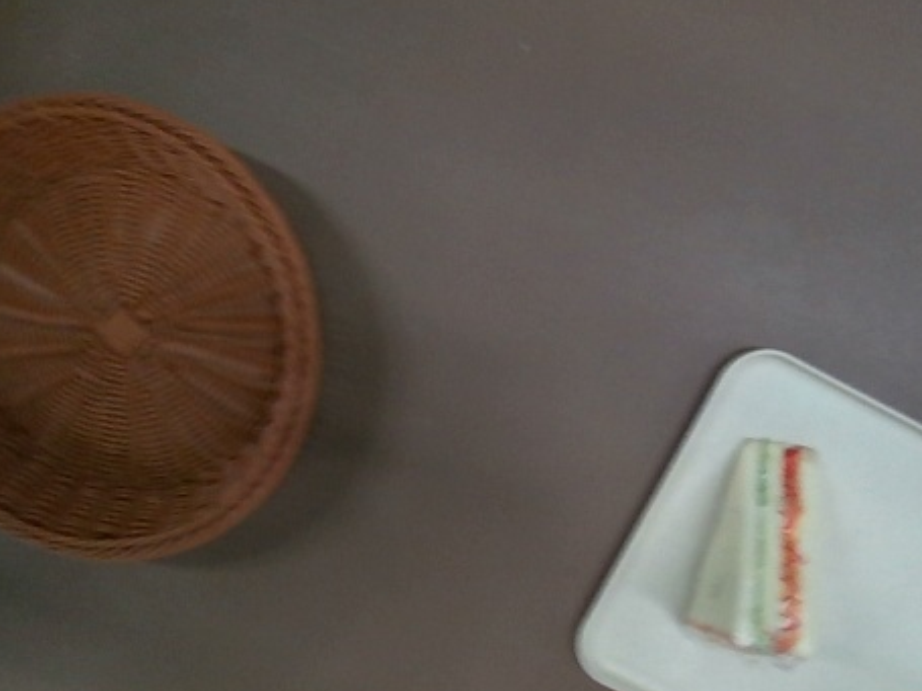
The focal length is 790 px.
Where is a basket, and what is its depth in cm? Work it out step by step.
Position in the image: (112, 351)
Edge pixels: (111, 96), (111, 558)
Size in pixels = 558 - 96 = 462 px
Real size ≈ 28.8 cm
Distance from the camera = focal length × real size / size in pixels = 790 × 28.8 / 462 = 49.2 cm
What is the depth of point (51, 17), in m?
0.513
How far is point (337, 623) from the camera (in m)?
0.568
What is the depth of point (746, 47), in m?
0.496
